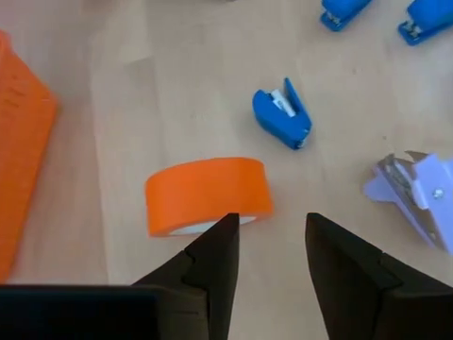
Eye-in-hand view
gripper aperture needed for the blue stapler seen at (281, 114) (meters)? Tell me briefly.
The blue stapler seen at (281, 114) is roughly 0.025 meters across.

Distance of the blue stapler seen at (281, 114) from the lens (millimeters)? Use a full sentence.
The distance between the lens and the blue stapler seen at (281, 114) is 173 millimeters.

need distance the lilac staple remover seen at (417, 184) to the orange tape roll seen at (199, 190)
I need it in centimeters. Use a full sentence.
The distance from the lilac staple remover seen at (417, 184) to the orange tape roll seen at (199, 190) is 9.4 centimeters.

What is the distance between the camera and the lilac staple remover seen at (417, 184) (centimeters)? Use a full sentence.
From where the picture was taken, the lilac staple remover seen at (417, 184) is about 13.2 centimeters away.

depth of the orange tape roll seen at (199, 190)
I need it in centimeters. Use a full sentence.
The distance between the lens and the orange tape roll seen at (199, 190) is 12.6 centimeters.

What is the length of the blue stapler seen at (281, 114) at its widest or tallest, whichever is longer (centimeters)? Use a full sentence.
Tip to tip, the blue stapler seen at (281, 114) measures about 3.7 centimeters.

